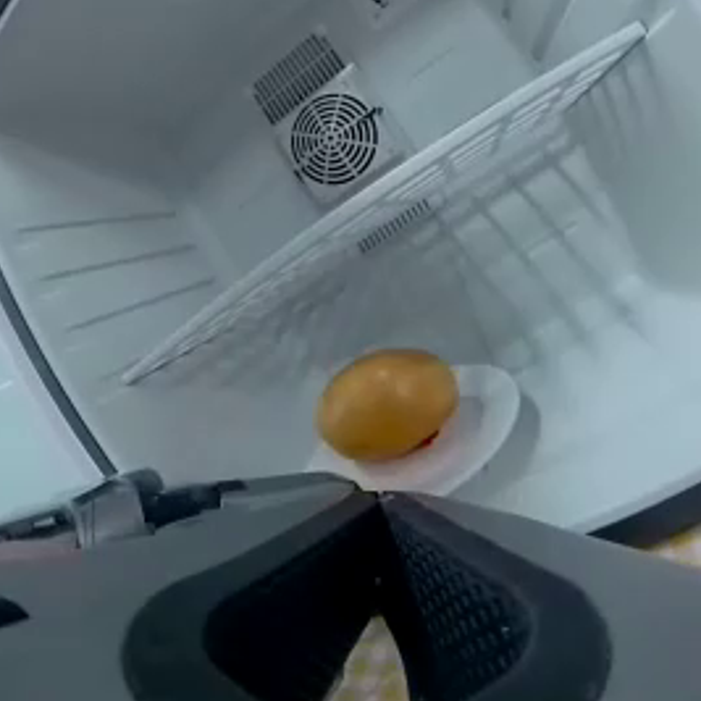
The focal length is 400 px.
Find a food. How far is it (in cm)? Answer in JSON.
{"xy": [384, 403], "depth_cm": 22.4}
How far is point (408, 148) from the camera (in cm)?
33.9
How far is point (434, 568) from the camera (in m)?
0.077
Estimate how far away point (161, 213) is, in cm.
37.1
